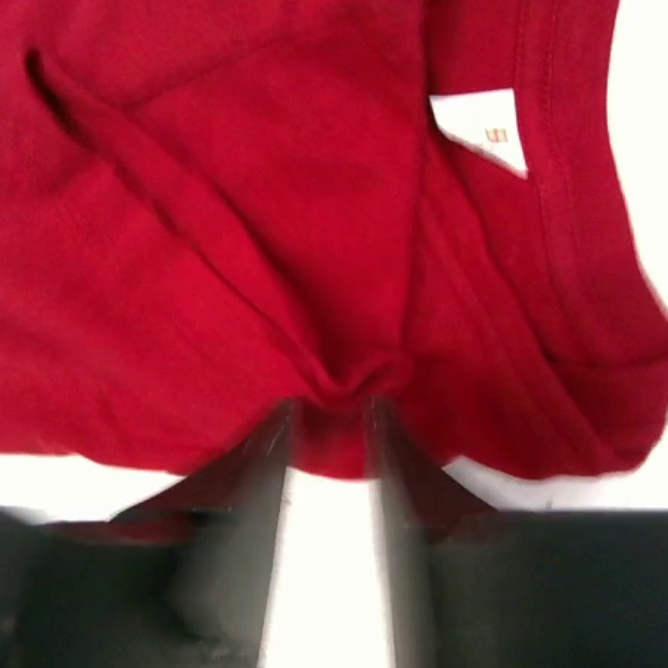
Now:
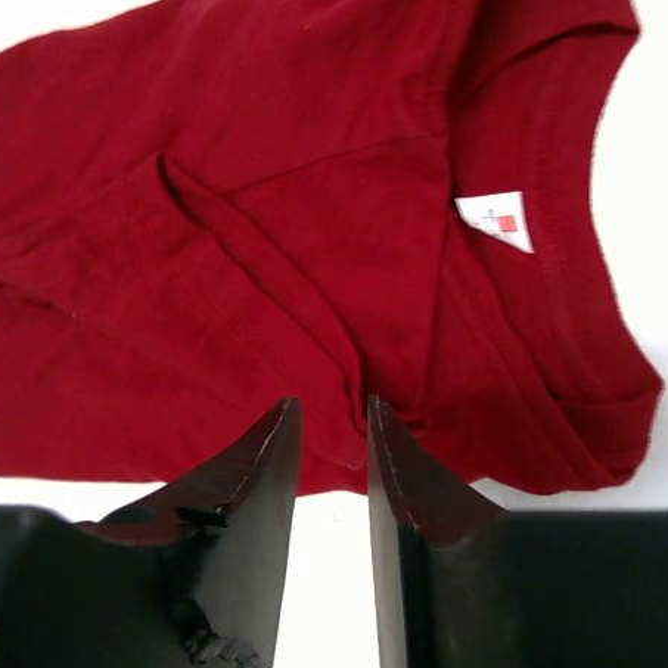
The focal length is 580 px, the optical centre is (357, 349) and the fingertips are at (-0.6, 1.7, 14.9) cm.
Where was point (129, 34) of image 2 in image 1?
out of view
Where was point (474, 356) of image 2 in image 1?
[450, 306]
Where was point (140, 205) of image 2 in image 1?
[9, 120]
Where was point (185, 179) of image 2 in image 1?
[68, 83]
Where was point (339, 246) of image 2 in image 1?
[281, 166]
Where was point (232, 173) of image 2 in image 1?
[132, 71]
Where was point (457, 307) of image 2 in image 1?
[431, 243]
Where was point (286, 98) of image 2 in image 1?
out of view
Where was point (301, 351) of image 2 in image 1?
[236, 306]
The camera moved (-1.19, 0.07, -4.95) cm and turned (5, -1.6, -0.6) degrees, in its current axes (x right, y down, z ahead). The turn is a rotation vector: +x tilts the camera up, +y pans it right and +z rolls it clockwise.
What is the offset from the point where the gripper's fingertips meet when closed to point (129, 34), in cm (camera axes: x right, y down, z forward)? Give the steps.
In image 1: out of view, so can't triangulate
Depth ≈ 24.7 cm
Right of the camera ≈ -9.9 cm
Down from the camera ≈ -13.6 cm
From the fingertips = (right, down, depth) − fingertips = (-9.9, -13.6, 24.7) − (-0.6, 1.7, 14.9) = (-9.3, -15.3, 9.8) cm
Would closing now pinch that exact spot? no
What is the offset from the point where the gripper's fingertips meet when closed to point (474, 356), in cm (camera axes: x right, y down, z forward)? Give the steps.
In image 1: (450, 306)
Lens distortion: small
Without the rotation = (450, 306) rotated by (-5, 1.6, 0.6) degrees = (467, 358)
Disparity in x = 467 − 474 = -7 px, too small to triangulate
Depth ≈ 22.8 cm
Right of the camera = (x − centre x) × depth / focal length = (474 − 357) × 22.8 / 580 = 4.6 cm
Down from the camera = (y − centre y) × depth / focal length = (356 − 349) × 22.8 / 580 = 0.3 cm
From the fingertips = (right, down, depth) − fingertips = (4.6, 0.3, 22.8) − (-0.6, 1.7, 14.9) = (5.2, -1.4, 7.9) cm
Would closing now pinch that exact spot? no
